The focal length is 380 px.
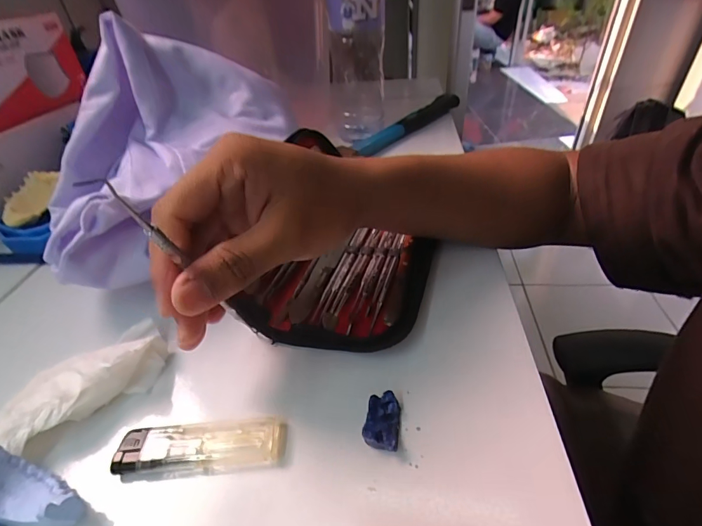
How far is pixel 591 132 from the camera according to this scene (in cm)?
169.6

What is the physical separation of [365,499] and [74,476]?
0.496ft

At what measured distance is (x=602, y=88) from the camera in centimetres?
162.2

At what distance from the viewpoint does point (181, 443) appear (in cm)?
19.7

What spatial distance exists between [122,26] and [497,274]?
14.12 inches

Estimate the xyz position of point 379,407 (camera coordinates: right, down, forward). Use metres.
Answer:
(0.016, 0.078, 0.204)

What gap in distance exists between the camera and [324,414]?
0.212 m

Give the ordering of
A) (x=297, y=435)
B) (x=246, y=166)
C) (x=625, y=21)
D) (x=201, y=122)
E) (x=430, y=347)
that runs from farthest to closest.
(x=625, y=21), (x=201, y=122), (x=430, y=347), (x=297, y=435), (x=246, y=166)

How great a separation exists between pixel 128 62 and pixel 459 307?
1.081ft

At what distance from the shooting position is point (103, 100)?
1.026ft

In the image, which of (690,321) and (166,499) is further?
(690,321)

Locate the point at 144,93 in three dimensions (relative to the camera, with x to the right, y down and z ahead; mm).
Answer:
(-176, -145, 322)

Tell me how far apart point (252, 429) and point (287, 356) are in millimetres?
52

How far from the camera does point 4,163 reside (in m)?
0.371

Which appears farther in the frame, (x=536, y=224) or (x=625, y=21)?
(x=625, y=21)

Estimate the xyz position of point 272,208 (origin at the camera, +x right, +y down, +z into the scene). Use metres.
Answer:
(-0.038, -0.026, 0.182)

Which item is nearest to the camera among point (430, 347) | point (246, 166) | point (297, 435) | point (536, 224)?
point (246, 166)

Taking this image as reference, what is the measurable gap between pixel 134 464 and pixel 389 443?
13.0cm

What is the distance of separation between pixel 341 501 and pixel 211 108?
1.085 feet

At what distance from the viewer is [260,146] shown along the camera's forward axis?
18.3 centimetres

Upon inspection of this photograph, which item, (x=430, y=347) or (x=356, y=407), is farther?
(x=430, y=347)

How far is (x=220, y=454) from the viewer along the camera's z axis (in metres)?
0.194

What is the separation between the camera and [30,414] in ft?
0.653
